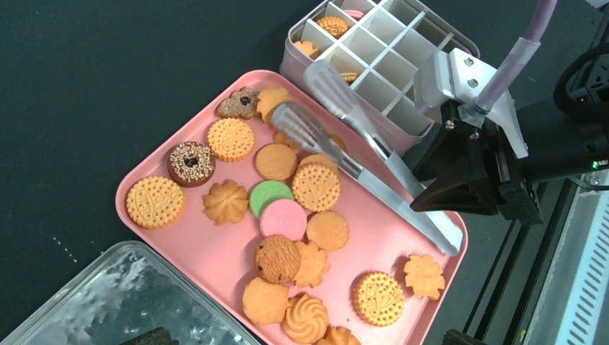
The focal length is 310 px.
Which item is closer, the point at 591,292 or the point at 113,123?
the point at 113,123

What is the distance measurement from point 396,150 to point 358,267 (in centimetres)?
12.9

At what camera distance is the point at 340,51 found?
0.34 m

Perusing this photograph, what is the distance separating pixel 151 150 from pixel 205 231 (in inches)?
3.90

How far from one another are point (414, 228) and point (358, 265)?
0.254ft

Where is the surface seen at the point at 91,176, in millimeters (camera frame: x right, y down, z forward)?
(-198, 1, 285)

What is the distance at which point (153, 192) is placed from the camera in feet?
0.91

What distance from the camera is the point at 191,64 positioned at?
13.80 inches

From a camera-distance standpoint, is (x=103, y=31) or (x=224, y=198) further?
(x=103, y=31)

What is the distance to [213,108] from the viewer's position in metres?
0.33

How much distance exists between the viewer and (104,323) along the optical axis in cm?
24.6

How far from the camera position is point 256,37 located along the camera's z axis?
15.11 inches

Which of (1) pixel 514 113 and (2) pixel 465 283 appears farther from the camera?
(2) pixel 465 283

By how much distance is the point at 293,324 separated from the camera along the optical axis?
265 millimetres

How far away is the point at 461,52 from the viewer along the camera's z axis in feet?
0.65

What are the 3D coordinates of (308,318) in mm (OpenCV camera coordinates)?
(1, 123, 267)

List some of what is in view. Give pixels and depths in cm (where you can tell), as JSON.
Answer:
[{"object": "cookies", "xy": [316, 187], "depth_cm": 30.7}, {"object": "white gridded tin", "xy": [402, 72], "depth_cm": 35.9}, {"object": "pink tray", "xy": [215, 251], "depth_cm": 28.2}, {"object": "brown ring", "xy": [190, 163]}]

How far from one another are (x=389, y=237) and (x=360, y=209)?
0.04 m
